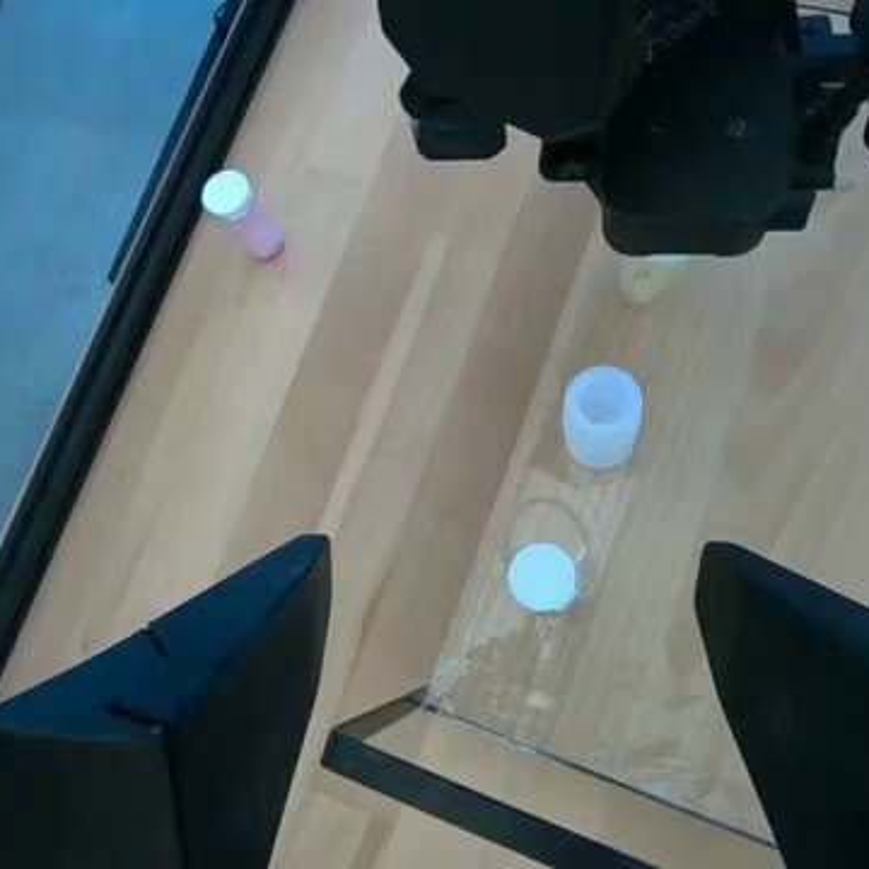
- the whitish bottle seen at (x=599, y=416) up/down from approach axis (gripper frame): down 4 cm
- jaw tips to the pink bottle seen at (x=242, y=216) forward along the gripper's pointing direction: 35 cm
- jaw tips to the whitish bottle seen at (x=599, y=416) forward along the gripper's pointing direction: 21 cm
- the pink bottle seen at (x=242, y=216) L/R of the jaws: left
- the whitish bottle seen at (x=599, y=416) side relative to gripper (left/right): right
